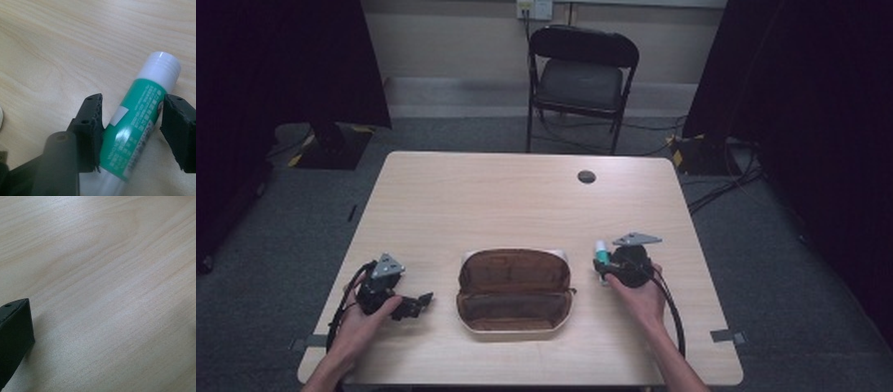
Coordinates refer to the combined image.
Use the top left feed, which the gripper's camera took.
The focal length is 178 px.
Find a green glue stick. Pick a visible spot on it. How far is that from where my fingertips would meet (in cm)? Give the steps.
Where the fingertips would meet: at (131, 108), depth ≈ 11.2 cm
Green glue stick: at (136, 122), depth ≈ 8.4 cm
Ahead = object depth - fingertip depth = 8.4 - 11.2 = -2.8 cm
Right of the fingertips ≈ 0.0 cm
Down from the fingertips ≈ 0.5 cm
Distance = sqrt(ahead^2 + right^2 + down^2) = sqrt((-2.8)^2 + 0.0^2 + 0.5^2) = 2.8 cm
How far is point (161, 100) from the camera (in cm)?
9.3
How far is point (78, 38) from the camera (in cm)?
16.7
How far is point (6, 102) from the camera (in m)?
0.137
